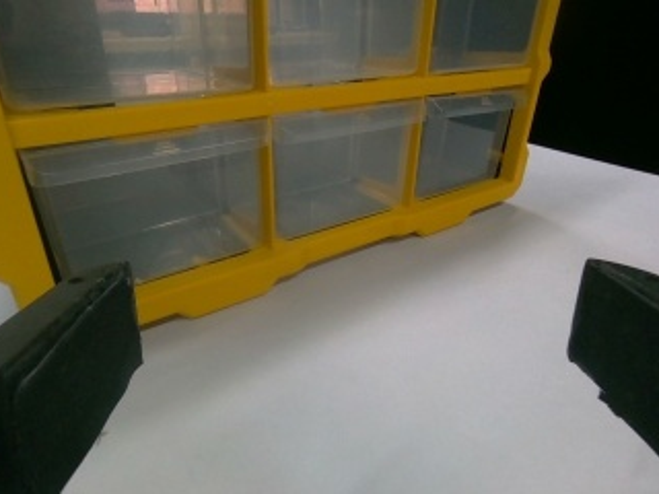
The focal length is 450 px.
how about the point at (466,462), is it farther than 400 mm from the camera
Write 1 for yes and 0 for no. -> 0
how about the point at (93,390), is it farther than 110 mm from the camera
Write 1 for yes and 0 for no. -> 0
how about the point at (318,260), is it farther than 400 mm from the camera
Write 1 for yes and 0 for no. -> 0
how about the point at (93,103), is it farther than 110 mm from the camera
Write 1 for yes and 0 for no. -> 1
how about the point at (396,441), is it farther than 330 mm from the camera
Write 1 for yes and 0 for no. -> 0
